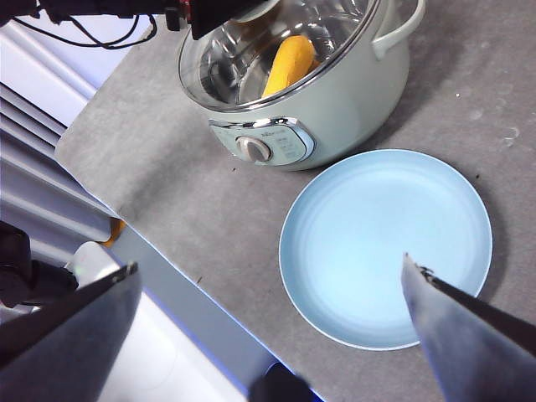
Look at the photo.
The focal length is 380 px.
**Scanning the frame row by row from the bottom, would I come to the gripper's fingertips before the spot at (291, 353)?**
No.

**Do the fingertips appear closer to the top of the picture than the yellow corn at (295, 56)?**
No.

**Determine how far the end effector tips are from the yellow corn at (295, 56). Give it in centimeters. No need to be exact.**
Around 37 centimeters.

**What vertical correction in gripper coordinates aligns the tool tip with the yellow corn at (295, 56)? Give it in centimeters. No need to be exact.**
7 centimeters up.

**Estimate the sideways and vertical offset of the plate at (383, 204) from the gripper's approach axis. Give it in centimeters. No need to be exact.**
11 centimeters right / 7 centimeters down.

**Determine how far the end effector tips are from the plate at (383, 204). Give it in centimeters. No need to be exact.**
Around 28 centimeters.

